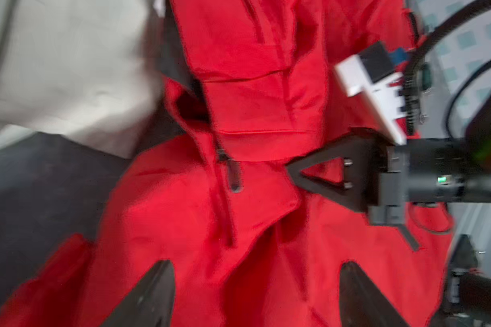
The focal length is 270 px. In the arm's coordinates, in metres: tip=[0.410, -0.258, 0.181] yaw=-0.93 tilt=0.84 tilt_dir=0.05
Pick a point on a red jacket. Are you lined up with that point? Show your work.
Red jacket: pixel (257, 246)
Going straight down, the gripper lands at: (176, 235)
Gap right in the image ≈ 0.078 m
Gap up in the image ≈ -0.019 m
Image right, in the arm's axes = (cos(yaw), sin(yaw)) = (cos(-0.93), sin(-0.93)) = (0.598, -0.802)
Image up, in the arm's axes = (-sin(yaw), cos(yaw)) = (0.802, 0.598)
Move = gap right × image right + gap up × image up = 0.078 × (0.598, -0.802) + (-0.019) × (0.802, 0.598) = (0.031, -0.074) m
Goal = tip + move = (0.410, -0.258) + (0.031, -0.074) = (0.441, -0.332) m
Length of the move = √(0.031² + (-0.074)²) = 0.080 m
Lined up (within 0.02 m)? 0.080 ≥ 0.02, so no
